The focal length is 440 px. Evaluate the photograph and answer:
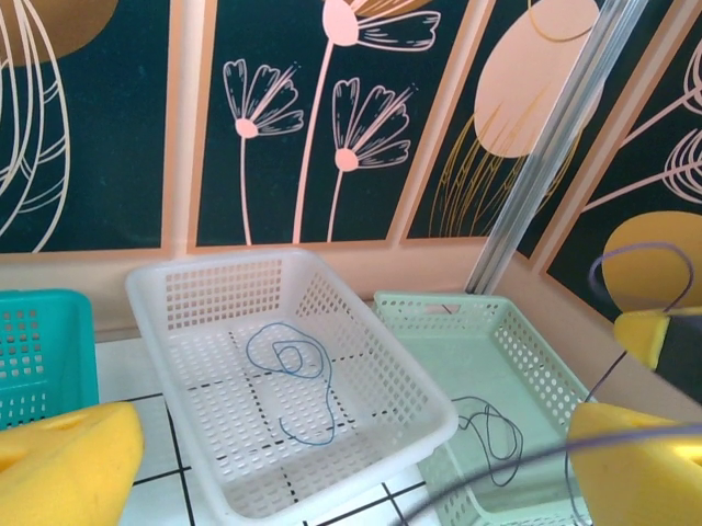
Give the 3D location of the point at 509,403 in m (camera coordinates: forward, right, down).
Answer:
(0.633, 0.236, 0.203)

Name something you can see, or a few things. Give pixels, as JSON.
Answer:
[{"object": "blue cable", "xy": [291, 367]}, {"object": "black cable", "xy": [493, 433]}]

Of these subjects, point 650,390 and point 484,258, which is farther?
point 484,258

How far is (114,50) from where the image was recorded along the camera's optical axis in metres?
0.408

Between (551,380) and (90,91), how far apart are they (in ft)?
2.222

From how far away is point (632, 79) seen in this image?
25.58 inches

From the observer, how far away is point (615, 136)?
0.677m

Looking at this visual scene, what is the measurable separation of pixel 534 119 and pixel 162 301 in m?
0.643

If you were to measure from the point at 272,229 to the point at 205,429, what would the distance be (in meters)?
0.272

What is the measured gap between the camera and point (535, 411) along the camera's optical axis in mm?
634

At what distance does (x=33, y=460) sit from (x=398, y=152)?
612mm

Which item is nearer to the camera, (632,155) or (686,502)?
(686,502)

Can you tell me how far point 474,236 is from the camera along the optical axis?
833 millimetres

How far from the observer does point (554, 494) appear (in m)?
0.524

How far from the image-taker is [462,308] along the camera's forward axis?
0.704 metres

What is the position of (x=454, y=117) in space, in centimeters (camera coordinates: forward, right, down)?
(64.3, 15.7, -22.0)

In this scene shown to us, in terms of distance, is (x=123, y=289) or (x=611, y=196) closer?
(x=123, y=289)

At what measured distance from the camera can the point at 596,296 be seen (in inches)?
28.42
